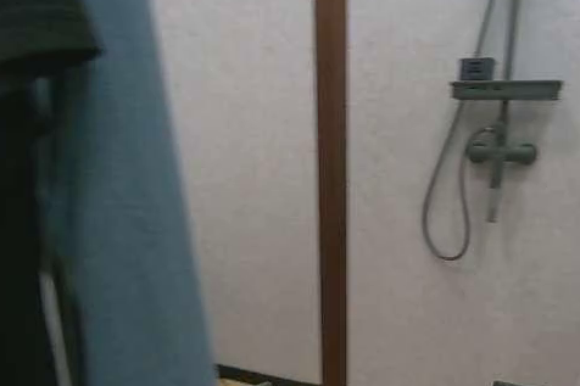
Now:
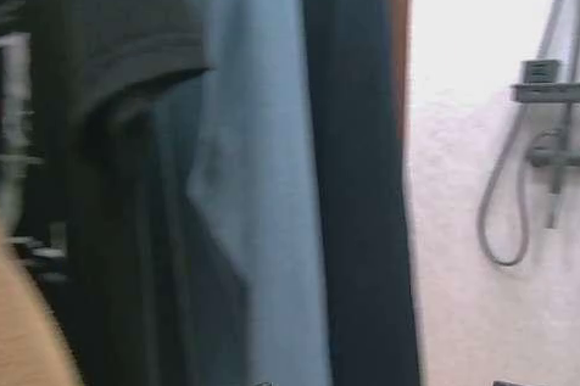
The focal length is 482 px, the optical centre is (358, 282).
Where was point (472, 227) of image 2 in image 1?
[416, 223]
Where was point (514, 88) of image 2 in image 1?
[452, 85]
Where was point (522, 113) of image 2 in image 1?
[459, 110]
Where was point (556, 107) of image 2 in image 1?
[492, 104]
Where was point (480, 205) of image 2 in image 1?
[423, 201]
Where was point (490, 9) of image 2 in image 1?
[426, 6]
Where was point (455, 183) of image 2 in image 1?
[397, 180]
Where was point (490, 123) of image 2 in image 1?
[430, 120]
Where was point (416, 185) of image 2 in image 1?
[358, 183]
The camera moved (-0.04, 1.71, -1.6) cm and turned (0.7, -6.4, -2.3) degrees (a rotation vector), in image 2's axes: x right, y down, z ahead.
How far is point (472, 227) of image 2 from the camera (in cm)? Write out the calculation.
Match in image 1: (416, 223)
Lens distortion: small
With the camera's turn undone = (416, 223) rotated by (-0.7, 6.4, 2.3) degrees = (474, 231)
Parallax in y = 231 − 227 = 4 px, too small to triangulate
Depth ≈ 151.2 cm
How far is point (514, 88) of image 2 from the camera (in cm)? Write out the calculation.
Match in image 1: (452, 85)
Lens distortion: small
With the camera's turn undone = (452, 85) rotated by (-0.7, 6.4, 2.3) degrees = (517, 91)
Parallax in x = 517 − 514 = 3 px, too small to triangulate
Depth ≈ 123.9 cm
